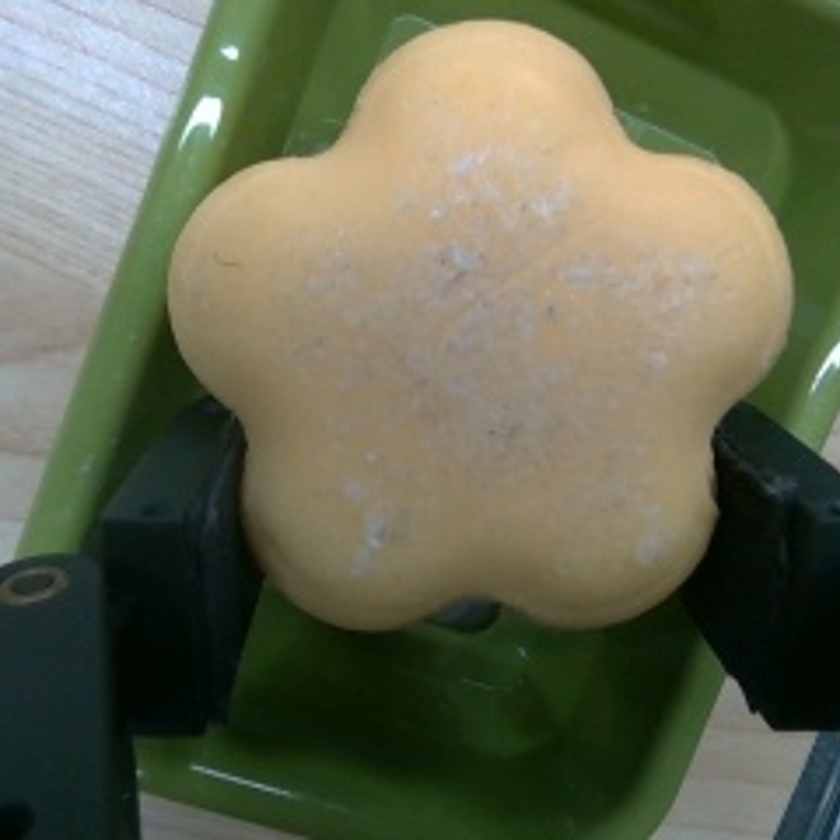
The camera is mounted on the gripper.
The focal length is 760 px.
Seen from the camera, which is farther off, the green dish near x=376, y=726 or the orange flower-shaped soap near x=484, y=316? Tell me briefly.
The green dish is more distant.
Let's figure out how wide the orange flower-shaped soap near x=484, y=316 is. Tell me briefly.
Looks like 6.2 centimeters.
